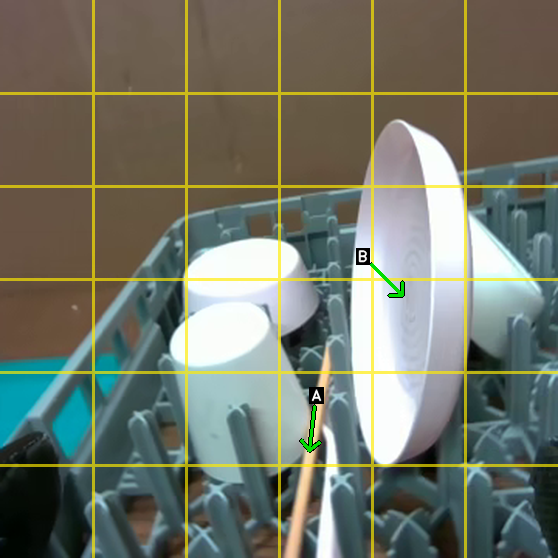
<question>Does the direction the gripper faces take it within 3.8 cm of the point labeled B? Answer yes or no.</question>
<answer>no</answer>
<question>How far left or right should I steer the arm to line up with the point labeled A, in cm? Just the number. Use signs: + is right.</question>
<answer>0.7</answer>
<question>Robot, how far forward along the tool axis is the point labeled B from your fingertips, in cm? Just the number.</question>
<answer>20.8</answer>
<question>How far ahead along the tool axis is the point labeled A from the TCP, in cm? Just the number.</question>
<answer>15.1</answer>
